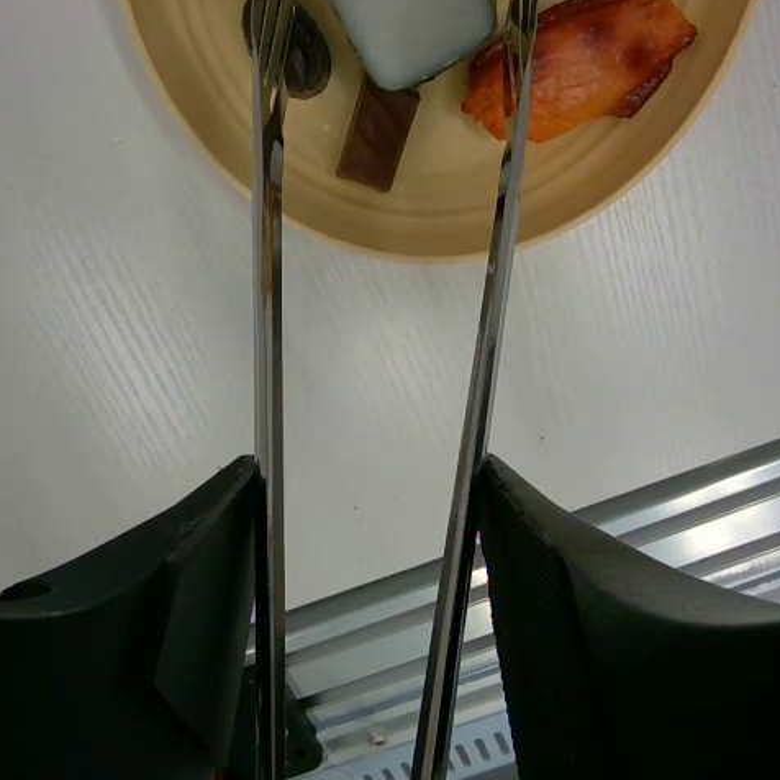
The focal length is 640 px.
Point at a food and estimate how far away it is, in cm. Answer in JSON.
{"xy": [384, 115], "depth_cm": 21.8}
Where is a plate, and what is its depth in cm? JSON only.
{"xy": [436, 215], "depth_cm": 23.5}
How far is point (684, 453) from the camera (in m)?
0.284
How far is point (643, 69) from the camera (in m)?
0.209
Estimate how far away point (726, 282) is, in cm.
25.6
